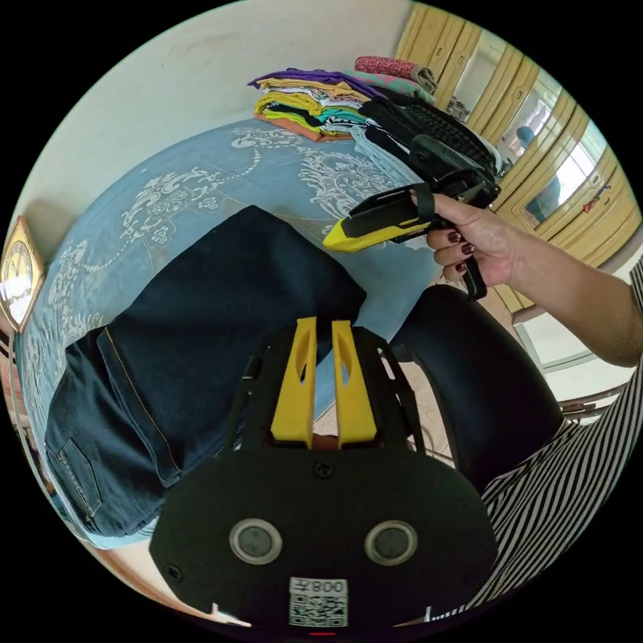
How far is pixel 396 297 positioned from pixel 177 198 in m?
0.593

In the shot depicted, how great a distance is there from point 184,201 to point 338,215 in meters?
0.391

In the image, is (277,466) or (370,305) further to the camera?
(370,305)

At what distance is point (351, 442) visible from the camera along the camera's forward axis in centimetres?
6.2

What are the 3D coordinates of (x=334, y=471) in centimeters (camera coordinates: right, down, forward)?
(0.3, 4.3, 4.7)

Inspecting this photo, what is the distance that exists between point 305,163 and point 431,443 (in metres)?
1.401

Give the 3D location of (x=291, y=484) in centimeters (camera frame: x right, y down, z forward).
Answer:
(-0.9, 4.5, 4.3)

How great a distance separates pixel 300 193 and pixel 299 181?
0.057 m

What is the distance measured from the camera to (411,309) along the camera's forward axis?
35.6cm

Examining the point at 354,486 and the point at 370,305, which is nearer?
the point at 354,486

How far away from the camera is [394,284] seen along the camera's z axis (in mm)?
332

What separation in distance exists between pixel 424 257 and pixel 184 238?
51.4 centimetres

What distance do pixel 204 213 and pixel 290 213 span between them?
198mm

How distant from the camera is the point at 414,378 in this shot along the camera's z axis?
0.957 meters

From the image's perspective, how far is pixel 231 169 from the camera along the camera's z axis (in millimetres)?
384

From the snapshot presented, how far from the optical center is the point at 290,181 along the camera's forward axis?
0.386m

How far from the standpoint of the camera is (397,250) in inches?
13.86

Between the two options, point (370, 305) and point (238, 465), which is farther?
point (370, 305)

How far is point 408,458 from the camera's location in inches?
1.90

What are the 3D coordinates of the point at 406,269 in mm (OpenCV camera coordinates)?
(166, -117, 345)

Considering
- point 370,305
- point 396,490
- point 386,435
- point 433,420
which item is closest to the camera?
point 396,490

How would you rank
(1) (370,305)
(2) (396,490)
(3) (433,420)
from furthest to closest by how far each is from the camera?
(3) (433,420)
(1) (370,305)
(2) (396,490)

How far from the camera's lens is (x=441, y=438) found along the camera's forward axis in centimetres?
87.9
